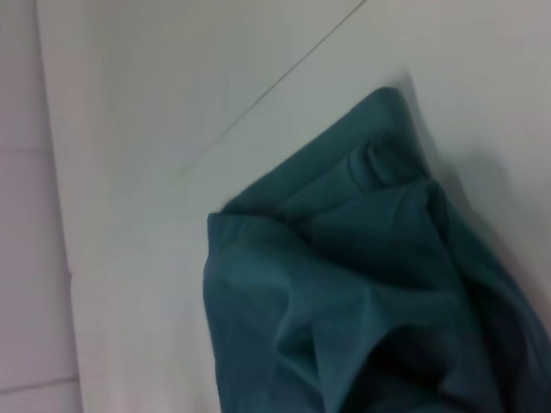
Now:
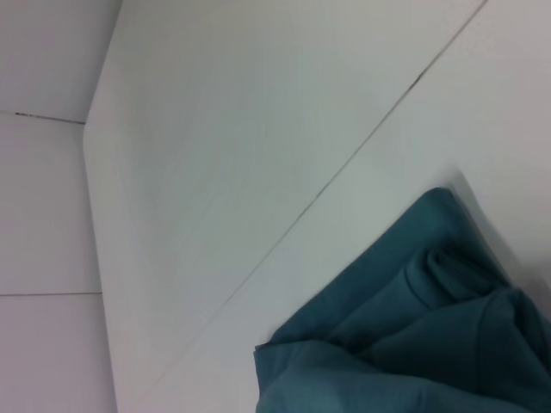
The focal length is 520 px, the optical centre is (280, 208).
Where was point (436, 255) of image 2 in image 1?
[375, 148]
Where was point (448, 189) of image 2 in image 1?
[396, 89]
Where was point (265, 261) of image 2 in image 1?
[224, 138]
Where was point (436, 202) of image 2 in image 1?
[383, 100]
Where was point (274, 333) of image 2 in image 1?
[227, 203]
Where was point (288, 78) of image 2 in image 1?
out of view
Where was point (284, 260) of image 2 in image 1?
[242, 139]
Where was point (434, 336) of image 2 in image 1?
[362, 214]
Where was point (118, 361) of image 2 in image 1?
[73, 219]
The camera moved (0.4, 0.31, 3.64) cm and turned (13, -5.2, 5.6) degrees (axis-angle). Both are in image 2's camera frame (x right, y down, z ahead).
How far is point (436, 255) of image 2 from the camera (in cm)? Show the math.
In image 1: (375, 148)
Lens distortion: small
Corrected for the turn = (375, 148) rotated by (-13, 5.2, -5.6) degrees = (424, 255)
Parallax in x = 424 - 436 = -12 px
Pixels from centre = 424 - 280 = 144 px
Depth = (focal length * move right - pixels from centre * move ahead) / parallax = (520 * 0.4 - 144 * 3.64) / (-12) = (208 - 524.16) / (-12) = -316.16 / (-12) = 26.3 cm
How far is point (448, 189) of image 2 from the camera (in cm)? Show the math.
In image 1: (396, 89)
Lens distortion: small
Corrected for the turn = (396, 89) rotated by (-13, 5.2, -5.6) degrees = (436, 195)
Parallax in x = 436 - 448 = -12 px
Pixels from centre = 436 - 280 = 156 px
Depth = (focal length * move right - pixels from centre * move ahead) / parallax = (520 * 0.4 - 156 * 3.64) / (-12) = (208 - 567.84) / (-12) = -359.84 / (-12) = 30.0 cm
